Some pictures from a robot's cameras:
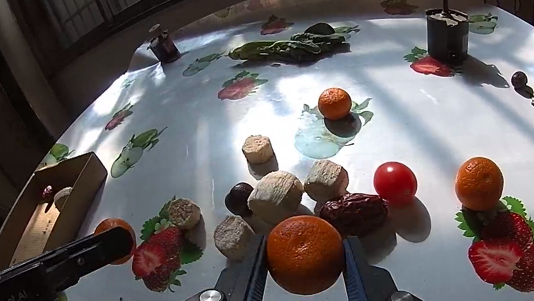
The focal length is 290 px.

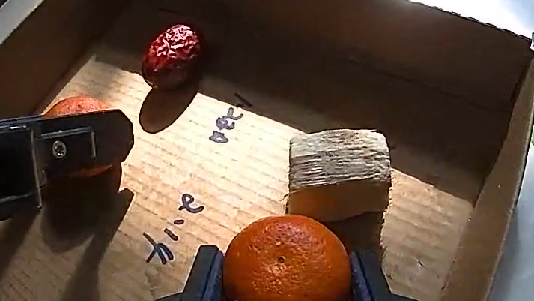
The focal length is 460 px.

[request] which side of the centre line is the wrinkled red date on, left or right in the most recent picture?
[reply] left
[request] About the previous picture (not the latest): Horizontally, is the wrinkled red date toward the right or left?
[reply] right
